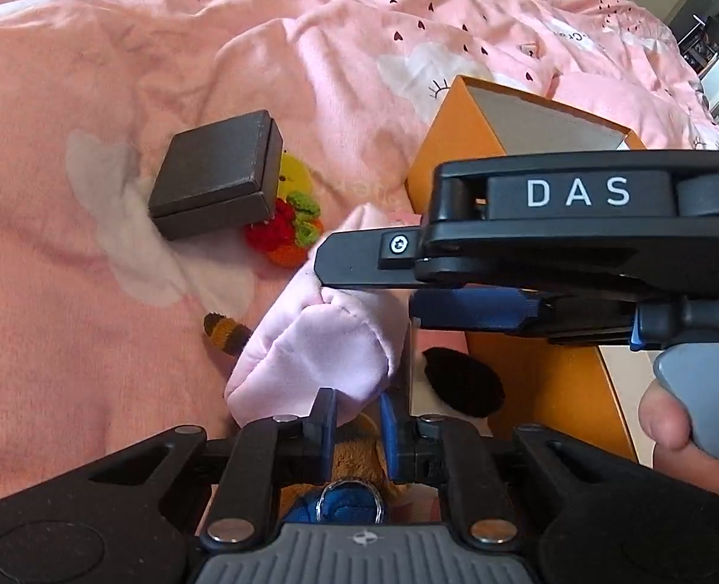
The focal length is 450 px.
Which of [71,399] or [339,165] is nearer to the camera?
[71,399]

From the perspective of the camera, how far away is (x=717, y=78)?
77.20 inches

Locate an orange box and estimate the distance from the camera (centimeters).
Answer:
[542,373], 20.8 centimeters

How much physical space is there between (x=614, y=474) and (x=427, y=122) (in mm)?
371

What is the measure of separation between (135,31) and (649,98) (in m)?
0.617

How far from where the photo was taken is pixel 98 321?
0.175 m

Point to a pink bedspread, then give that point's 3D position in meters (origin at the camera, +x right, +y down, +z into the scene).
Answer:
[33,229], at (-0.138, -0.027, 0.151)

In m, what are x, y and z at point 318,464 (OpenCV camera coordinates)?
(-0.009, 0.039, 0.095)

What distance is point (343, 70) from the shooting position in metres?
0.370

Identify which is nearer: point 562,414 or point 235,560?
point 235,560

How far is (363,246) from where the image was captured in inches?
4.69

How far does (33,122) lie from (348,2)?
0.361 metres

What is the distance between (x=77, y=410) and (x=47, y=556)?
118mm

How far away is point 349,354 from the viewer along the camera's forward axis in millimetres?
135

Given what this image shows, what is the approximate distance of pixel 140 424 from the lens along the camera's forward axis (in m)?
0.174

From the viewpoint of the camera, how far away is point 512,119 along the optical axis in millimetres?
324

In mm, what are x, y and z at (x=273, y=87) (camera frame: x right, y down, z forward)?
(-70, -166, 334)

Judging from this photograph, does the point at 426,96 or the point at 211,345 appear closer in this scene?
the point at 211,345

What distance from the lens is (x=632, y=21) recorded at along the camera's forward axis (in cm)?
88.2

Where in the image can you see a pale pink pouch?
(321, 355)
